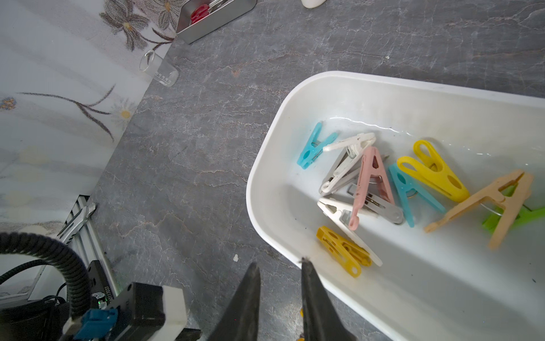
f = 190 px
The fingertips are 13 cm off the table.
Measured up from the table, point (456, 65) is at 0 cm.
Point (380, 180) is 2 cm above the table.
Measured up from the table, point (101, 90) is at 6 cm.
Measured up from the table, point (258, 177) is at 6 cm.
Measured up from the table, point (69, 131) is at 8 cm.
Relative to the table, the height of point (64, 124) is 9 cm.
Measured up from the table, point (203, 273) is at 0 cm.
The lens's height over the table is 23 cm.
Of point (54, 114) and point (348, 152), point (348, 152) is lower.
